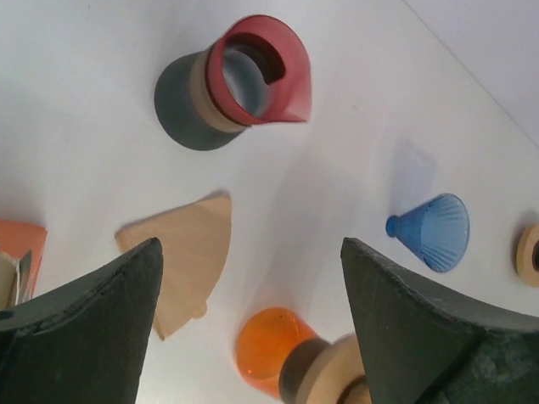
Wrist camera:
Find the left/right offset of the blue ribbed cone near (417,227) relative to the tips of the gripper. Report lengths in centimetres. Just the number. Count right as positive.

19.0

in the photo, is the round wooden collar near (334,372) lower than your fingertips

yes

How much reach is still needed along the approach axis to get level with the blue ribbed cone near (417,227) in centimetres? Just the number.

16.3

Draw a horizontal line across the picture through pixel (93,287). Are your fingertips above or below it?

above

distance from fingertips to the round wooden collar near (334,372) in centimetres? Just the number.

17.7

